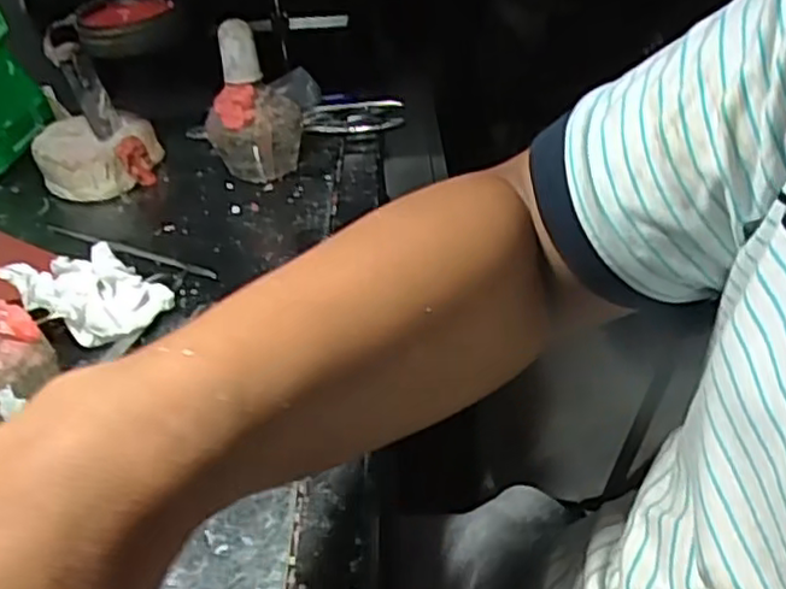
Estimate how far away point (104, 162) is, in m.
0.622
